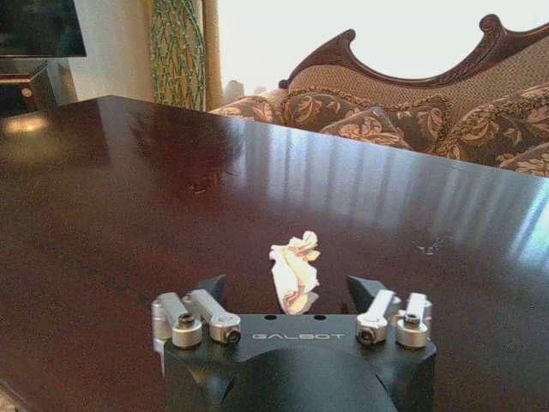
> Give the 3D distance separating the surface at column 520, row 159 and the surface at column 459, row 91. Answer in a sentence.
distance from the surface at column 520, row 159 to the surface at column 459, row 91 is roughly 43.2 centimetres
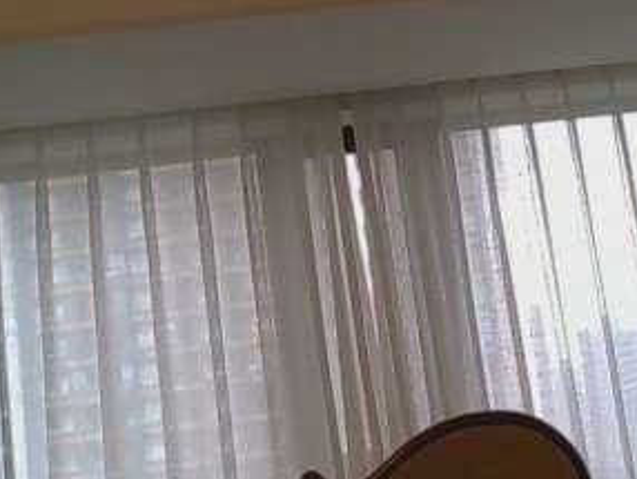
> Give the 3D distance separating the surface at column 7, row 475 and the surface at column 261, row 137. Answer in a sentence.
distance from the surface at column 7, row 475 to the surface at column 261, row 137 is roughly 154.2 centimetres
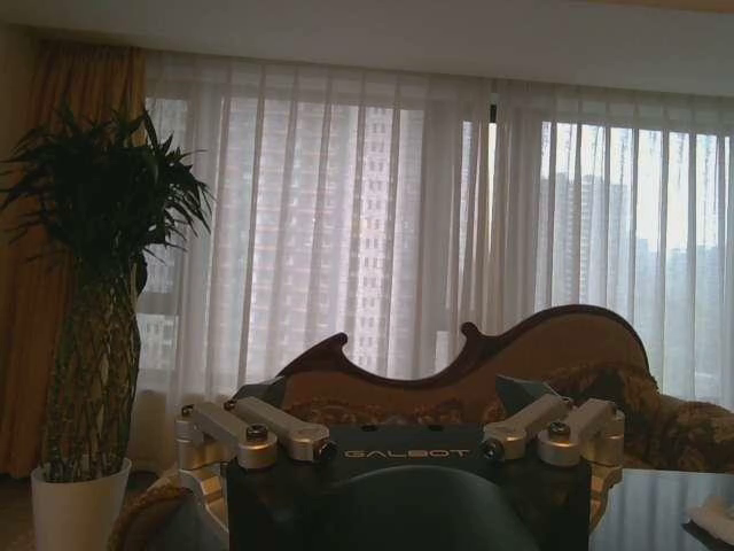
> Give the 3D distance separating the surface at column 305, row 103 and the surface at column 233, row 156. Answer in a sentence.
distance from the surface at column 305, row 103 to the surface at column 233, row 156 is roughly 51.1 centimetres
